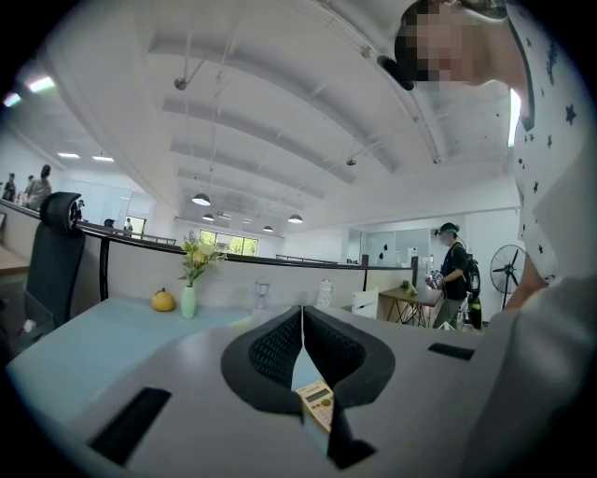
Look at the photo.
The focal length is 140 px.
Point (277, 219) has a depth from the camera of 6.29 metres.
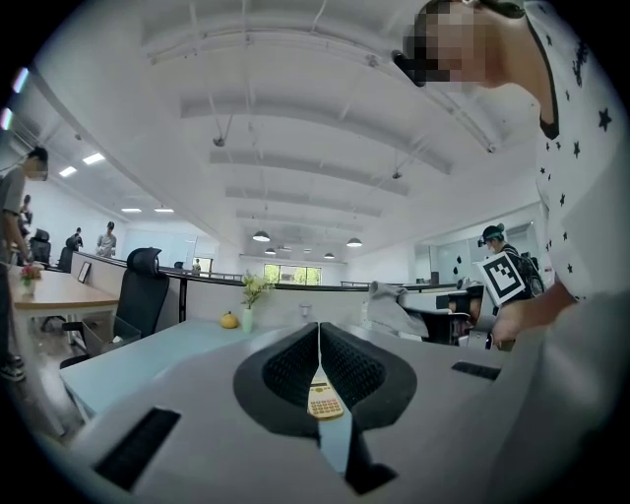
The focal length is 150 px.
Point (391, 250) has a depth from the camera of 4.69 metres.
